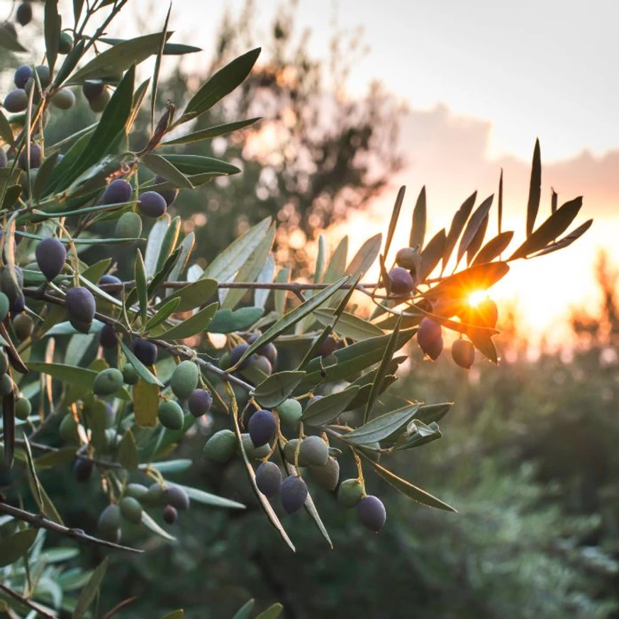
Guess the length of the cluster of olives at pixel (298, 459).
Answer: 9 cm
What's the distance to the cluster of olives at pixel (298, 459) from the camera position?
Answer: 56 cm
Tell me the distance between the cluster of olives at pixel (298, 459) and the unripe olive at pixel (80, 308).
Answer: 12 cm
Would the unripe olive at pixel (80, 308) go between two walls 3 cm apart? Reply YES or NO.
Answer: YES
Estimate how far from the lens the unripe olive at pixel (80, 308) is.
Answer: 56 cm
